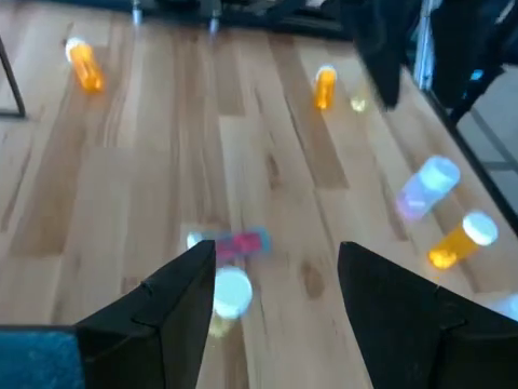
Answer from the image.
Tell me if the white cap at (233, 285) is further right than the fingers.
Nope.
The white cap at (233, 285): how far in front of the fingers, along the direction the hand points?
Approx. 8.7 centimeters.
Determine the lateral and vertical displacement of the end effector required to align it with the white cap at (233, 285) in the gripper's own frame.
2.1 centimeters to the left, 6.9 centimeters down.
